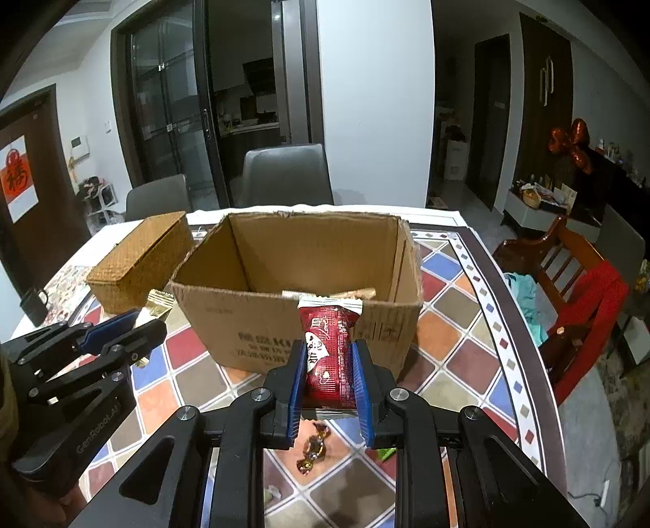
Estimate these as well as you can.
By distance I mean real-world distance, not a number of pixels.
Operator: Kindly provide the distance between the point at (291, 309) and the point at (185, 394).
Robot: 22.1 centimetres
Operator: In this picture, how far from the camera is the point at (289, 232)?
Robot: 31.9 centimetres
Operator: Report the depth value at the point at (480, 226).
Robot: 204.6 centimetres
